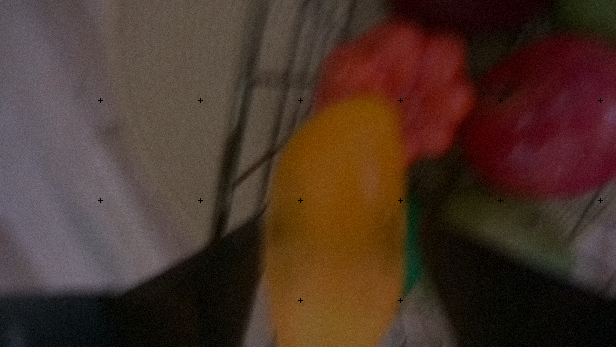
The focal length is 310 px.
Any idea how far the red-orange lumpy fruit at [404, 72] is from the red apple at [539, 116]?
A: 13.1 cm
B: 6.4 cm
B: 6.4 cm
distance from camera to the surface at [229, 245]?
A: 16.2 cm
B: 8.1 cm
B: 8.1 cm
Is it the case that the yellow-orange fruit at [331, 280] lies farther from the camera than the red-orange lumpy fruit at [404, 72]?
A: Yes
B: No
B: No
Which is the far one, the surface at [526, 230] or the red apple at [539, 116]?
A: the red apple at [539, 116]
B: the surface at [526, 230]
B: the surface at [526, 230]
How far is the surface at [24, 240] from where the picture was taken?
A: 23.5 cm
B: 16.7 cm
A: 23.5 cm
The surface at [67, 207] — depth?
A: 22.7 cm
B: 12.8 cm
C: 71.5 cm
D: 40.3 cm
A: 22.7 cm
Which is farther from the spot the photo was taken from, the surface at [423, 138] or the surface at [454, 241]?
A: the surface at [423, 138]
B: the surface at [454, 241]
A: the surface at [423, 138]
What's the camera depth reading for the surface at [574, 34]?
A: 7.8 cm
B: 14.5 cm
B: 14.5 cm
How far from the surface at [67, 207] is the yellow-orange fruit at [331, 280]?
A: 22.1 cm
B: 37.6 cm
A: 22.1 cm
